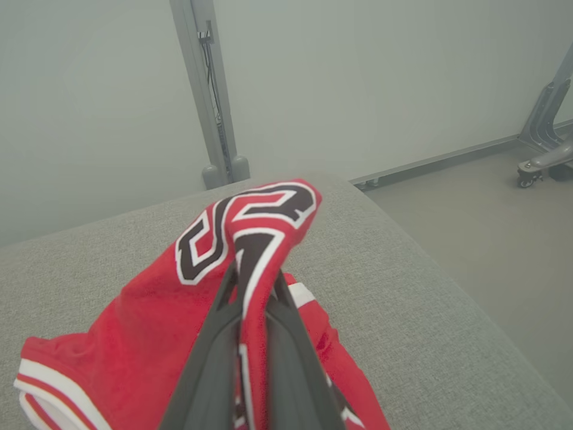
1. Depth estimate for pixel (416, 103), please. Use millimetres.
I'd say 724 mm.
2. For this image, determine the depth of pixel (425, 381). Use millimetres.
Its depth is about 220 mm.
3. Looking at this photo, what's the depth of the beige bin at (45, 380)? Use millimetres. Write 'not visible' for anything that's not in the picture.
not visible
